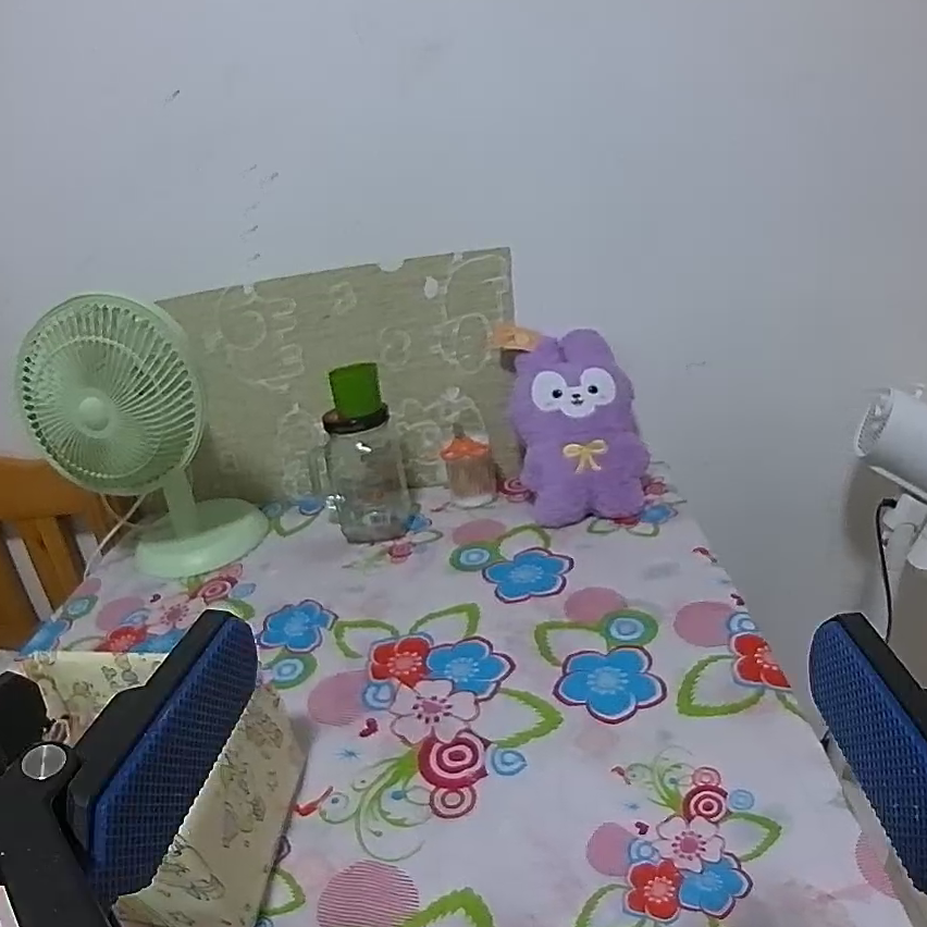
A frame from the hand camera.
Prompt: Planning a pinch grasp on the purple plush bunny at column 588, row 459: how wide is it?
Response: 12.4 centimetres.

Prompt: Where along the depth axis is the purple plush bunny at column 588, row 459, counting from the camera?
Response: 69.9 centimetres.

